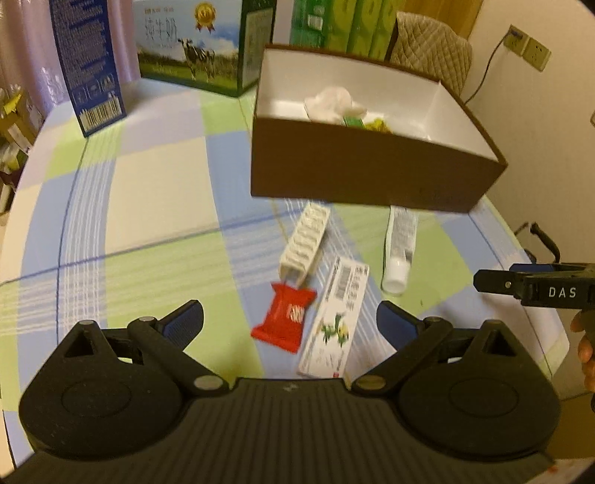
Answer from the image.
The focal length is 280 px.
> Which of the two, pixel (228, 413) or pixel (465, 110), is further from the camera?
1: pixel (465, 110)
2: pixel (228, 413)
1: pixel (465, 110)
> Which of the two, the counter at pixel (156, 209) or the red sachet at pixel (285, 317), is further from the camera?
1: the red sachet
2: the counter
2: the counter
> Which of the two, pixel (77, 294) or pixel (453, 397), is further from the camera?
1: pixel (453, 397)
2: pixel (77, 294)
2: pixel (77, 294)
